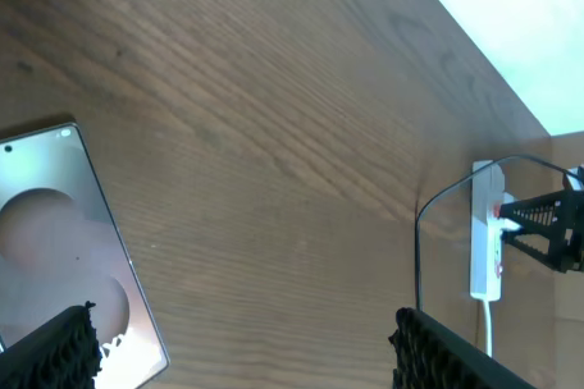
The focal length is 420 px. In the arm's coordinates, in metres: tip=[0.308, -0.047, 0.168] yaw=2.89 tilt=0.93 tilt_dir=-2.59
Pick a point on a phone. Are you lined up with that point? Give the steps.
Phone: pixel (16, 191)
Where the gripper would land if lowered straight down: (35, 283)
Error right in the picture ≈ -0.015 m
Error up in the picture ≈ 0.048 m
Picture right, in the arm's axes = (cos(yaw), sin(yaw)) = (cos(2.89), sin(2.89)) = (-0.969, 0.249)
Picture up, in the arm's axes = (-sin(yaw), cos(yaw)) = (-0.249, -0.969)
Move = error right × picture right + error up × picture up = -0.015 × (-0.969, 0.249) + 0.048 × (-0.249, -0.969) = (0.003, -0.050) m
Goal = tip + move = (0.308, -0.047) + (0.003, -0.050) = (0.311, -0.097) m
Length of the move = √(0.003² + (-0.050)²) = 0.050 m
Lined up (within 0.02 m)? 0.050 ≥ 0.02, so no
